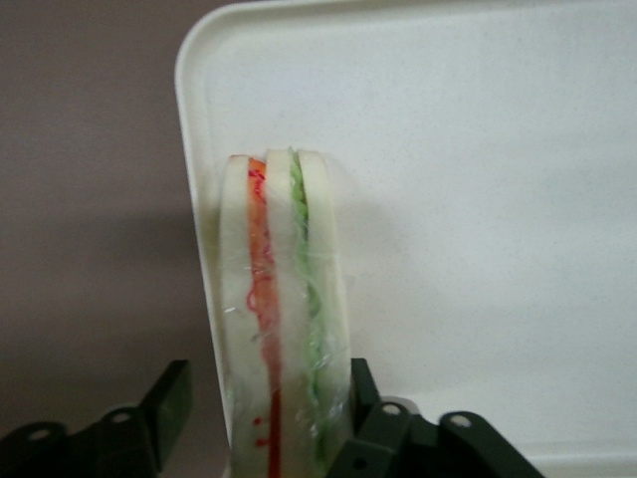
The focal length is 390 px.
**Compute the norm of the vector from the cream tray at pixel 478,199 to the sandwich at pixel 284,299. [m]**
0.121

**Looking at this photo, what's the depth of the sandwich at pixel 284,299? [m]**
0.144

**Compute the depth of the cream tray at pixel 478,199 in camera coordinates. [m]**
0.203

**In this picture, how far from the camera is pixel 369,119? [m]**
0.197

**Can you tell how far pixel 348,270 is from the camera? [m]**
0.212

**For the log: distance between pixel 512,175 and pixel 144,39? [m]**
0.201

**Compute the depth of pixel 144,39 in camera coordinates. [m]**
0.194

